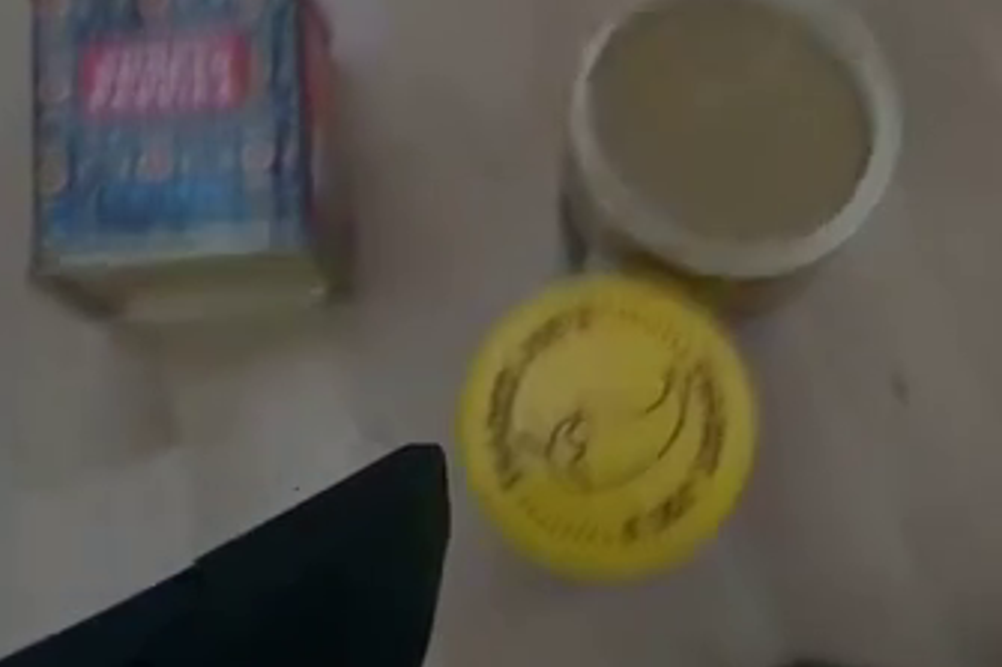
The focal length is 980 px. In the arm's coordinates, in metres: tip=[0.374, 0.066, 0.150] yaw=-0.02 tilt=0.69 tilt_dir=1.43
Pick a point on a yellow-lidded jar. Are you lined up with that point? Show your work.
Yellow-lidded jar: pixel (608, 423)
Spot straight below the gripper: (682, 524)
Offset right in the image ≈ -0.011 m
Offset up in the image ≈ 0.016 m
Image right, in the arm's axes = (cos(yaw), sin(yaw)) = (cos(-0.02), sin(-0.02)) = (1.000, -0.020)
Image up, in the arm's axes = (-sin(yaw), cos(yaw)) = (0.020, 1.000)
Move = offset right × image right + offset up × image up = -0.011 × (1.000, -0.020) + 0.016 × (0.020, 1.000) = (-0.011, 0.016) m
New position = tip + move = (0.374, 0.066) + (-0.011, 0.016) = (0.363, 0.082) m
Length of the move = √((-0.011)² + 0.016²) = 0.019 m
Lined up (within 0.02 m)? 0.019 < 0.02, so yes
